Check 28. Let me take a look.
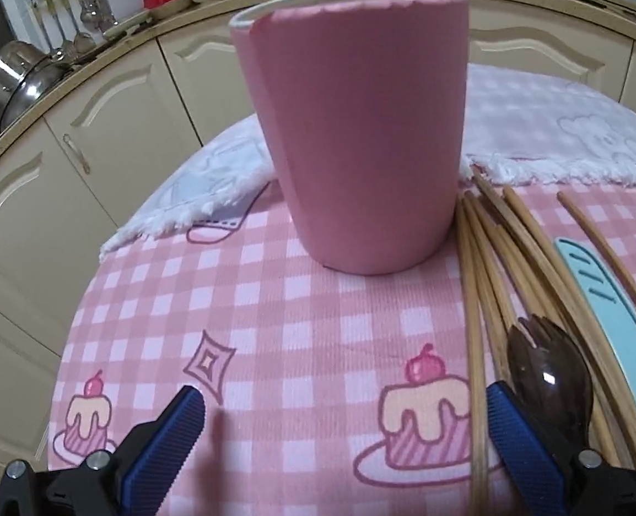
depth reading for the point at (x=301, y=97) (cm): 8.9
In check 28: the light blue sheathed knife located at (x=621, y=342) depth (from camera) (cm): 9.5
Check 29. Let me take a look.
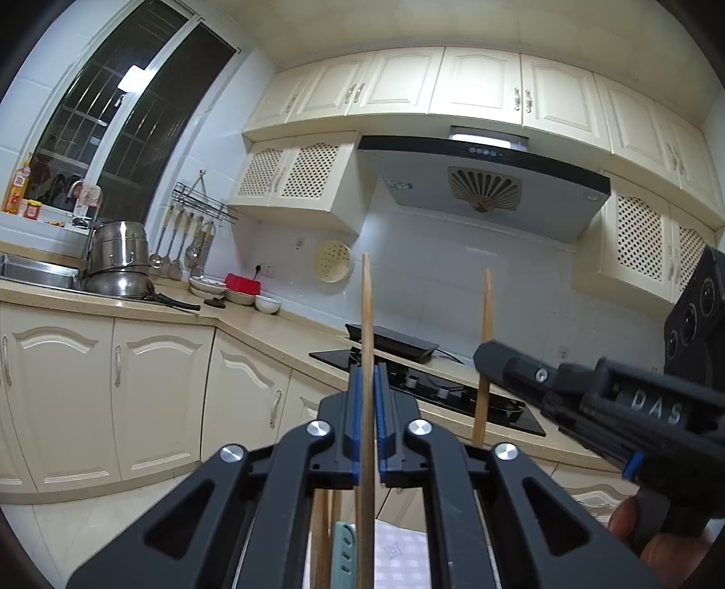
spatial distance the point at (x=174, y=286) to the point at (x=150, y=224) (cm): 36.1
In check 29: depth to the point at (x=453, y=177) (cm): 93.4
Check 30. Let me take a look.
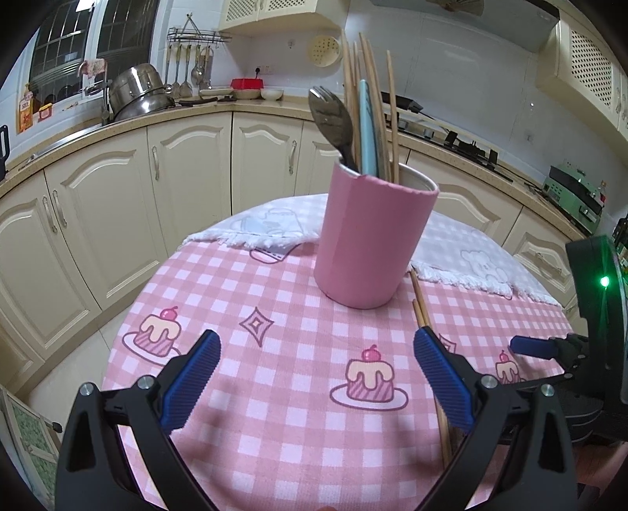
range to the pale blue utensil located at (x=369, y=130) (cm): 17.4
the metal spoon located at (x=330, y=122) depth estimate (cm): 14.0
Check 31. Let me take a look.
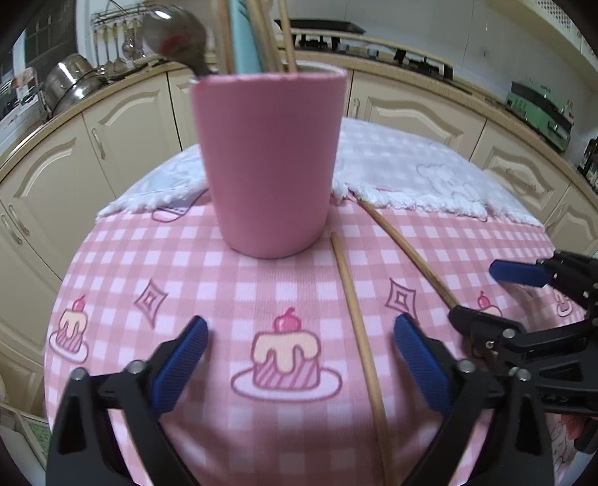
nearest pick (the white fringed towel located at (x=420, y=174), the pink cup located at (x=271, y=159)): pink cup
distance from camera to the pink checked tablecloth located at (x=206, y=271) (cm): 14.3
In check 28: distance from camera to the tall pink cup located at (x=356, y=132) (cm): 9.5
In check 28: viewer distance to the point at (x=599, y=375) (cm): 9.1
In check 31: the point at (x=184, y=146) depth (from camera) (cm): 102.6
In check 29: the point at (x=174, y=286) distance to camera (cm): 121.1
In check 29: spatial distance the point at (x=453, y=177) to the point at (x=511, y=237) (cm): 43.1
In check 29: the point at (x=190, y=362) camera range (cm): 89.1
